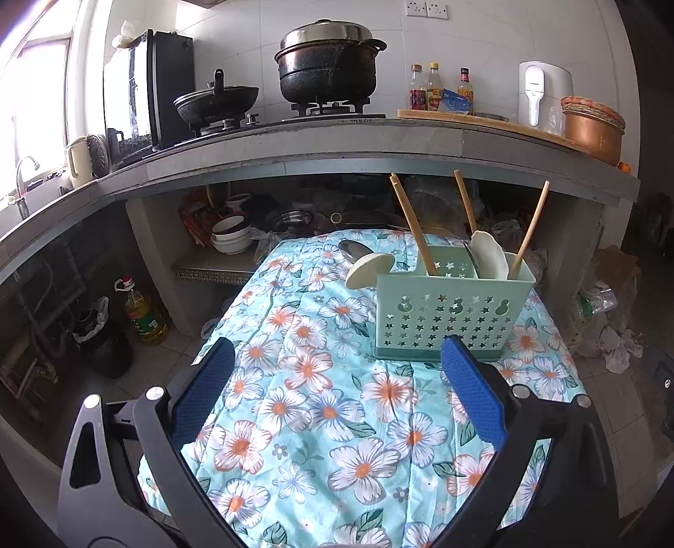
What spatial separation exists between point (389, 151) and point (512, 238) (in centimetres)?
53.7

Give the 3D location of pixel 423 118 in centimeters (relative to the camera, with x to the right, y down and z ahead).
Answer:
(16.1, -28.6, 41.5)

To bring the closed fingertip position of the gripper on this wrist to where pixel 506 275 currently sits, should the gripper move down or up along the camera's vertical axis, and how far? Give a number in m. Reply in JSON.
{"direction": "up", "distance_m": 0.027}

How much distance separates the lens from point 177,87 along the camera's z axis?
778 mm

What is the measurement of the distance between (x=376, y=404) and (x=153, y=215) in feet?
3.003

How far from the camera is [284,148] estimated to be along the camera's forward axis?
480 millimetres

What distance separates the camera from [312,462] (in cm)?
20.8

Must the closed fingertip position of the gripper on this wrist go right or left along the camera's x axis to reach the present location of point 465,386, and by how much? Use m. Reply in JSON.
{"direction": "right", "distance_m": 0.051}

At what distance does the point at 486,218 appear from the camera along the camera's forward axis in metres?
0.781

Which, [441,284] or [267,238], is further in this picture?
[267,238]

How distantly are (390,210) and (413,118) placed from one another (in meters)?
0.544

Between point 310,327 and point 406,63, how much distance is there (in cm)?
99.6

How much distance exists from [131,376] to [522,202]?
175.6 centimetres

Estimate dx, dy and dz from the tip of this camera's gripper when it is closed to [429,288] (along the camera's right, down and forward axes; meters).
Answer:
(0.094, -0.014, 0.125)

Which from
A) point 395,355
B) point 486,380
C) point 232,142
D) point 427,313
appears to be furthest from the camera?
point 232,142

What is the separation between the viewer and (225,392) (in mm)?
280

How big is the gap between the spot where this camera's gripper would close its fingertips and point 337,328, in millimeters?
240

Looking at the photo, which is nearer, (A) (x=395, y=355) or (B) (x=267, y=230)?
(A) (x=395, y=355)

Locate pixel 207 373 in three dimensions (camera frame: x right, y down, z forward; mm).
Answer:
(-50, 40, 83)

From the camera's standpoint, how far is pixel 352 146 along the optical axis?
457 mm

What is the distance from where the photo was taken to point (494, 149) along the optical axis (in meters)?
0.400

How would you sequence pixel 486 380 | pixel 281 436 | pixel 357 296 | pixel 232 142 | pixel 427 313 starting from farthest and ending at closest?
1. pixel 232 142
2. pixel 357 296
3. pixel 427 313
4. pixel 281 436
5. pixel 486 380

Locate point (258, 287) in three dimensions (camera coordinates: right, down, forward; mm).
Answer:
(-154, 36, 482)

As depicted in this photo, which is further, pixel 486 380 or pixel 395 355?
pixel 395 355

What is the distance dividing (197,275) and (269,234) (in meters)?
0.330

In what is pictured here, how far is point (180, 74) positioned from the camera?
76.7 cm

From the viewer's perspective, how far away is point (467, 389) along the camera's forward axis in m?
0.084
